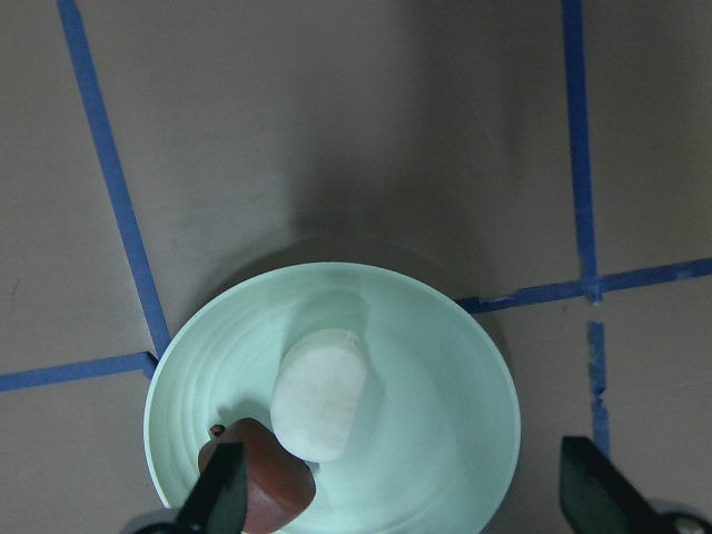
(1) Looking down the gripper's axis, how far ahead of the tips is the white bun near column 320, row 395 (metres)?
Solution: About 0.091 metres.
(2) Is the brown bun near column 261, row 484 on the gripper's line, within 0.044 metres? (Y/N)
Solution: N.
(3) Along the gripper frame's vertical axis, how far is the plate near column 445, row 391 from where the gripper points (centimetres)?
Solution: 2.7 centimetres down.
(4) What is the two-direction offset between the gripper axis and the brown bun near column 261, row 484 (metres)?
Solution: 0.063 metres to the left; 0.064 metres down.
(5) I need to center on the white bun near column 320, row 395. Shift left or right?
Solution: Left.
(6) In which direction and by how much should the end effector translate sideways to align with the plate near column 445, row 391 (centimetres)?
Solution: 3.6 centimetres to the right.
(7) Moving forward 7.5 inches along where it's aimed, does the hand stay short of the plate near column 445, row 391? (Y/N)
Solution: N.
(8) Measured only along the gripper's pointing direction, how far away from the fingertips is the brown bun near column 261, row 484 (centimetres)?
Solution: About 9.6 centimetres.
